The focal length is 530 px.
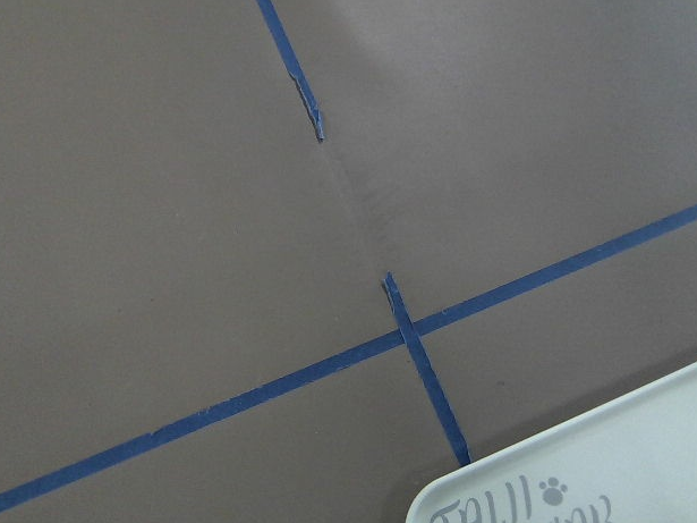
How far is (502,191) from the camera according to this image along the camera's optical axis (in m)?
0.366

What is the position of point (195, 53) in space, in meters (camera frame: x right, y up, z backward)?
(-0.111, 0.151, -0.384)

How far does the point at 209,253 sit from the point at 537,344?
0.221 meters

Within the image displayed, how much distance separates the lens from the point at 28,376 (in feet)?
1.055

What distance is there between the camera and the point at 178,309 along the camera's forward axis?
336mm

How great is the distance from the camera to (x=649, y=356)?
33.9 centimetres

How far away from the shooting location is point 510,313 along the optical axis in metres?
0.343

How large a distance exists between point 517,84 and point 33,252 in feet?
1.163

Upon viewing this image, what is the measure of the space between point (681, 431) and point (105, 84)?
0.447 meters

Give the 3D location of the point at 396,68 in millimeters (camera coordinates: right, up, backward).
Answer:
(35, 142, -388)

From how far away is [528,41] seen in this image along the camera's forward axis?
0.399 metres

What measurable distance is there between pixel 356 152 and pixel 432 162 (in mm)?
54

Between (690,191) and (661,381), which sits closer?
(661,381)

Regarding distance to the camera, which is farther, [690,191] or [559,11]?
[559,11]

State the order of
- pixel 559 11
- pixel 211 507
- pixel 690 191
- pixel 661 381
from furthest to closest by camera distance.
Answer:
pixel 559 11 → pixel 690 191 → pixel 661 381 → pixel 211 507

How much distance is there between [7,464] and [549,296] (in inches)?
13.72

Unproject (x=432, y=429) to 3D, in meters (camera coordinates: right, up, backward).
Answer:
(0.051, -0.103, -0.322)

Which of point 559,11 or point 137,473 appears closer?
point 137,473

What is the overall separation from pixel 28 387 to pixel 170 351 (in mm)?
86

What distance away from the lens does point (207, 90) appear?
1.237 ft

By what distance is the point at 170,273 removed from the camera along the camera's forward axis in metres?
0.341

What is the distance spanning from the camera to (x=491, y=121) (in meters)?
0.380

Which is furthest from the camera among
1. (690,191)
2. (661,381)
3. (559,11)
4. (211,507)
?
(559,11)
